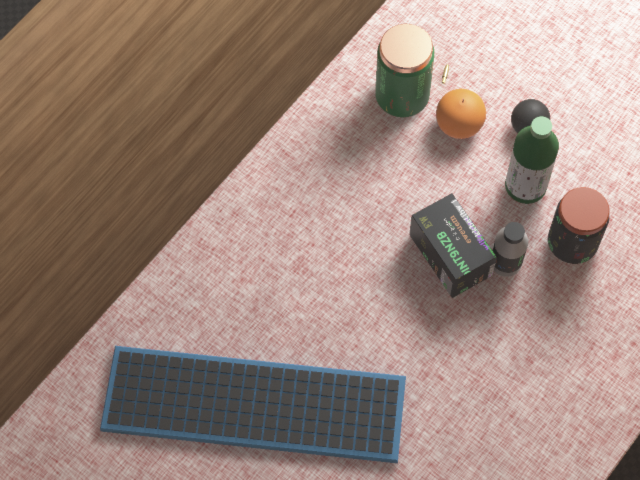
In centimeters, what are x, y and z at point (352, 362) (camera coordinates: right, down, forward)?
(4.8, 18.2, 217.8)

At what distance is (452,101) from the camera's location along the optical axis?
227.6 centimetres

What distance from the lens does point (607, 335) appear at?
7.190ft

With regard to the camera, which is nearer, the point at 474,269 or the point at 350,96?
the point at 474,269

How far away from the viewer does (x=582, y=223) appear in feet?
7.01

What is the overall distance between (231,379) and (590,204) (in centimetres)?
58.5

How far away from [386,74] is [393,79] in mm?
13

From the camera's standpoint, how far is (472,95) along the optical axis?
2.28 m

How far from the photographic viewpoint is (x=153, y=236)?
9.397 ft

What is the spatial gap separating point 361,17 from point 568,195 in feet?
3.52

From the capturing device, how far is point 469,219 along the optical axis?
7.185 ft

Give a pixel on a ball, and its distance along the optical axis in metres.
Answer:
[528, 113], 2.278 metres

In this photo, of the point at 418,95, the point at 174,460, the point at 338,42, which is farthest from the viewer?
the point at 338,42

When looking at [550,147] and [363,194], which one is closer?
[550,147]

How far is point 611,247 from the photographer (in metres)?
2.25

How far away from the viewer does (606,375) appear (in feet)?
7.11

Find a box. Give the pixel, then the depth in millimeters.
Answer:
[452,245], 2173 millimeters

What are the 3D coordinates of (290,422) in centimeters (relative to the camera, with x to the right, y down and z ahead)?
(-4.3, 26.5, 212.7)

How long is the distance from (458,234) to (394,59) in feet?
0.93
